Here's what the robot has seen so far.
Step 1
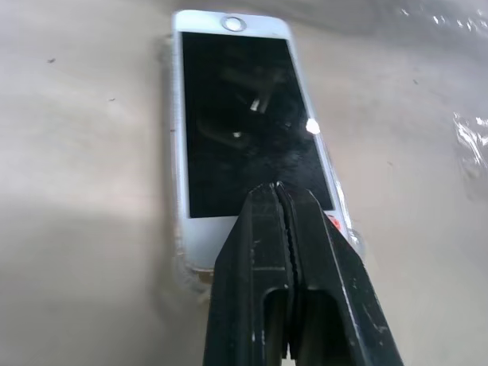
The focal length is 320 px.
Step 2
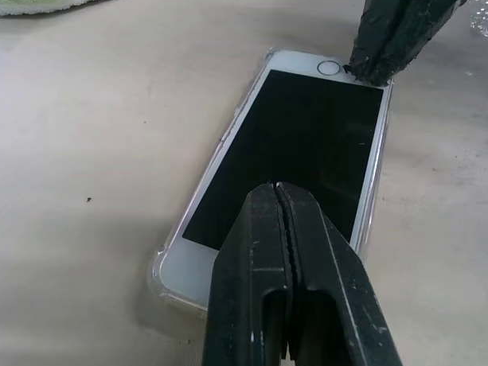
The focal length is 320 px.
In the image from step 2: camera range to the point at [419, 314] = 0.091 metres
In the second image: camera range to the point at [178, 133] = 0.132 metres
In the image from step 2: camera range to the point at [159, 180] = 0.119 metres
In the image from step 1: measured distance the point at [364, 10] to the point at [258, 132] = 0.145 metres
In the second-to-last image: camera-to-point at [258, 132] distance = 0.118 metres
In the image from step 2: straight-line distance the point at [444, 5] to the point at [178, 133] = 0.109 metres
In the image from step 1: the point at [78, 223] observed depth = 0.099 metres
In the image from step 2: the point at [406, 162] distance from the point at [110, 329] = 0.119 metres
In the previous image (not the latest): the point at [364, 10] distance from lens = 0.202 metres
